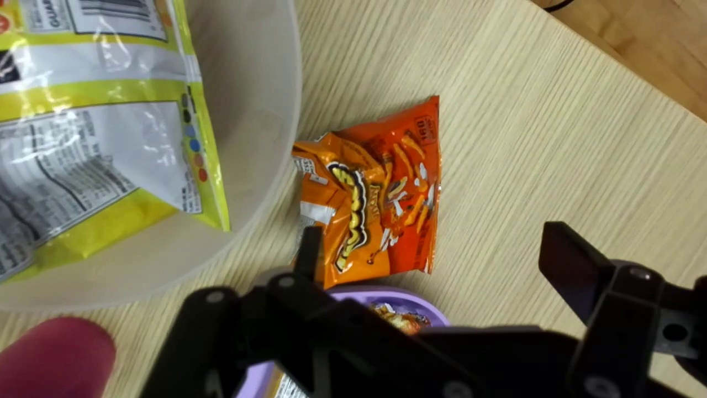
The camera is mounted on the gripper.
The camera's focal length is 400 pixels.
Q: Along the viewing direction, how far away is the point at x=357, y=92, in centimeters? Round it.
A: The depth is 25 centimeters.
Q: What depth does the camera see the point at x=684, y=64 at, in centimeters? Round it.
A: I'd estimate 108 centimeters.
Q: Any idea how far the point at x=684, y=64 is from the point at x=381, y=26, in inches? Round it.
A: Somewhere around 48 inches.
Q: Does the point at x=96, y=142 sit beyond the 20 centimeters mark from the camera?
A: Nope
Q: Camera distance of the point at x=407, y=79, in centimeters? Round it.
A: Close to 25 centimeters.
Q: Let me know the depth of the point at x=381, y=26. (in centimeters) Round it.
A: Depth: 24 centimeters.
